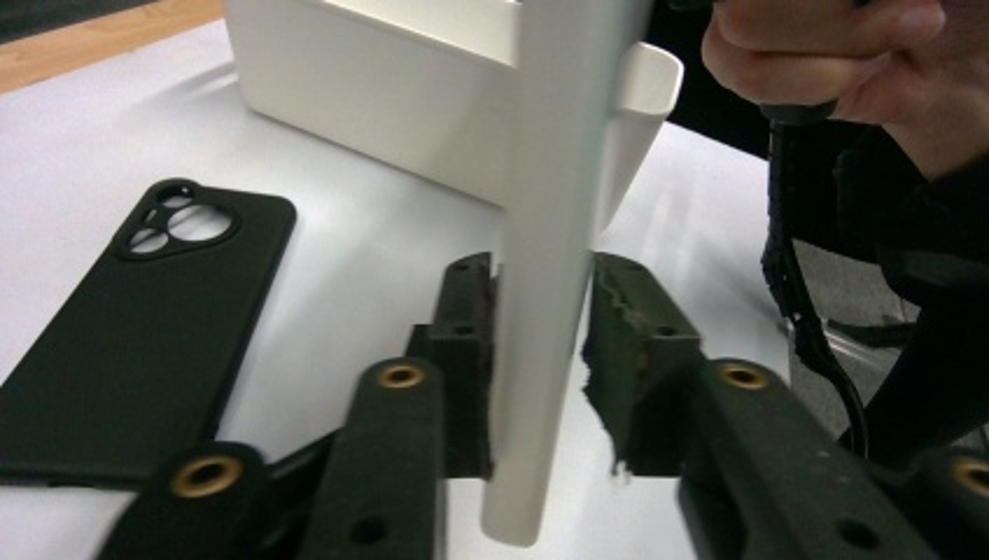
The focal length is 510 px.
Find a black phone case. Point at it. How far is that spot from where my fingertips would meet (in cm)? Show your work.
Where the fingertips would meet: pixel (537, 314), depth ≈ 11.4 cm
Black phone case: pixel (115, 390), depth ≈ 19.1 cm
Ahead = object depth - fingertip depth = 19.1 - 11.4 = 7.7 cm
Right of the fingertips ≈ -15.4 cm
Down from the fingertips ≈ 3.4 cm
Straight-line distance = sqrt(ahead^2 + right^2 + down^2) = sqrt(7.7^2 + (-15.4)^2 + 3.4^2) = 17.6 cm
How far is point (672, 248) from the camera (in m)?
0.34
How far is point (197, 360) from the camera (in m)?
0.21
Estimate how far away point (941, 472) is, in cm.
5.9
